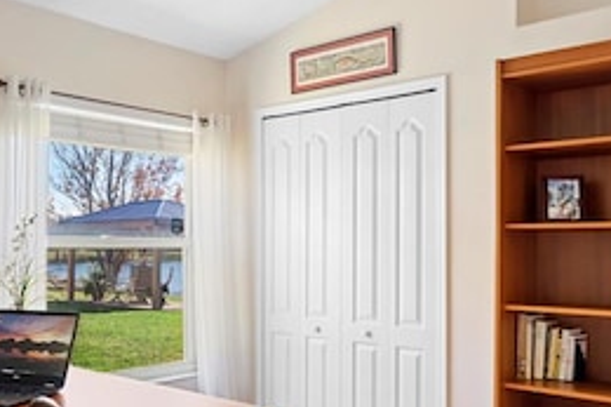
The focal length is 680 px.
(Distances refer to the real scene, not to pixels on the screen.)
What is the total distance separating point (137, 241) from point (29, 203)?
82 centimetres

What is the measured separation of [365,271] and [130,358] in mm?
1525

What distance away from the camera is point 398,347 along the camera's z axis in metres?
3.76

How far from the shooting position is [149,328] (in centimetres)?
417

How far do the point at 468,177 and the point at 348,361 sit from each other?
4.16 feet

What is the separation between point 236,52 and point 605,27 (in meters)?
2.32

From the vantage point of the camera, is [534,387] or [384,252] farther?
[384,252]

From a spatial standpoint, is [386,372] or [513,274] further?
[386,372]

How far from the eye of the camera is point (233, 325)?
4.40 metres

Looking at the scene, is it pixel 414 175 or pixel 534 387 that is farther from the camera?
pixel 414 175

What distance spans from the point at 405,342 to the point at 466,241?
660 mm

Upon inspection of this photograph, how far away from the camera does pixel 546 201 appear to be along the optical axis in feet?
10.5

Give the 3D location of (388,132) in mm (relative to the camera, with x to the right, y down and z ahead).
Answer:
(455, -381, 3879)

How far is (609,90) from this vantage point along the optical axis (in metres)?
3.17

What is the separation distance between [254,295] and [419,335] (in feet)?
4.15

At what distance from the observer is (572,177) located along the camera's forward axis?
319 centimetres

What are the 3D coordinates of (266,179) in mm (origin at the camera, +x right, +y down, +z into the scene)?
(-263, -142, 4459)

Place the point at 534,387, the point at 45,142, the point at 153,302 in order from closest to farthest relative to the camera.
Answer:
the point at 534,387, the point at 45,142, the point at 153,302

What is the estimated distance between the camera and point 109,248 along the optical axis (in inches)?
155

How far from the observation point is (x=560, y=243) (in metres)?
3.28

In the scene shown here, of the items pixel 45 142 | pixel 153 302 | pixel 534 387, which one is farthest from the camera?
pixel 153 302

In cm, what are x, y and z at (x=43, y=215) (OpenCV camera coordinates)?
(-137, 7, 347)

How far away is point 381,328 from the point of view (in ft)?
12.6
